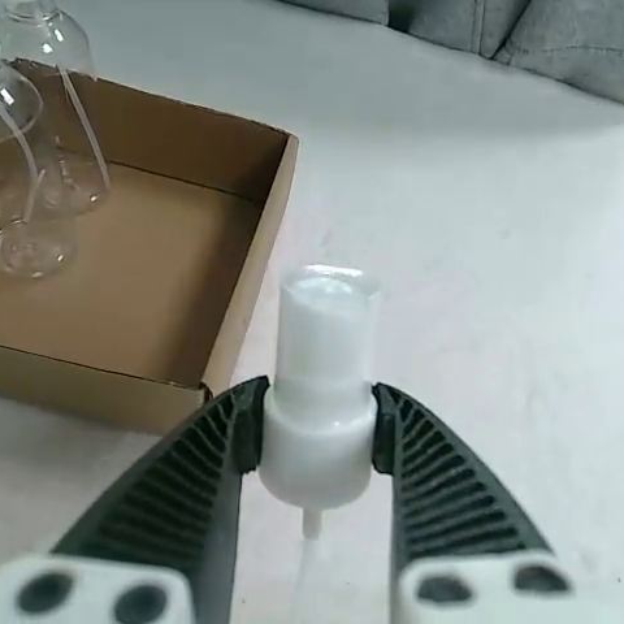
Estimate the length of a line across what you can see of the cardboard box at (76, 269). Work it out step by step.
True size ≈ 16.0 cm
Edge pixels: (43, 406), (121, 86)
Apparent size = √((121 - 43)² + (406 - 86)²) = 329 px
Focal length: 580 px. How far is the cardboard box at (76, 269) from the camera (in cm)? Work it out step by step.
Depth = focal length · true size / apparent size = 580 · 16.0 / 329 = 28.2 cm
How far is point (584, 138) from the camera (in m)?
0.444
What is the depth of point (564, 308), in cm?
34.1
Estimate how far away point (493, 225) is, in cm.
37.0
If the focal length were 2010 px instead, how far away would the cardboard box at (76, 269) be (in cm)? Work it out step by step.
Depth = focal length · true size / apparent size = 2010 · 16.0 / 329 = 97.8 cm
